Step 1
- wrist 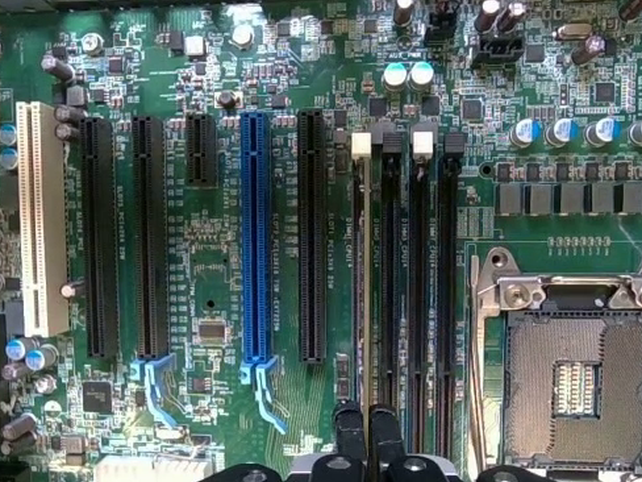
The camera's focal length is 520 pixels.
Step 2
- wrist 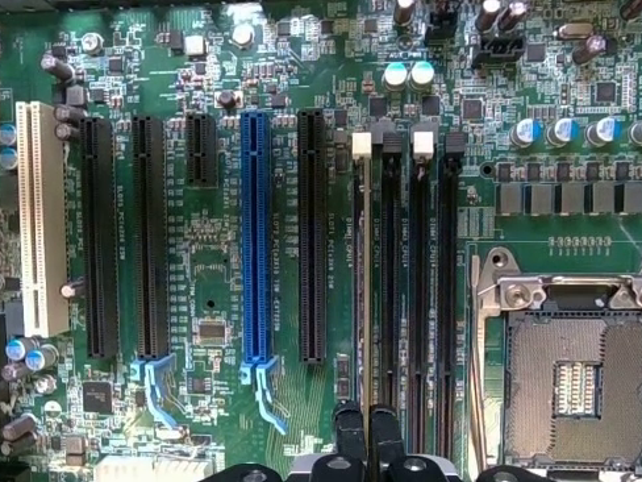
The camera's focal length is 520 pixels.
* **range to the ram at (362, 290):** 18.9 cm
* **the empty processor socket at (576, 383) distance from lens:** 18.4 cm
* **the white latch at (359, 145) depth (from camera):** 17.3 cm
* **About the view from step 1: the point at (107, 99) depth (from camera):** 19.9 cm
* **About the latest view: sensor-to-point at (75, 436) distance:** 20.0 cm
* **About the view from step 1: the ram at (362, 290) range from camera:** 18.8 cm
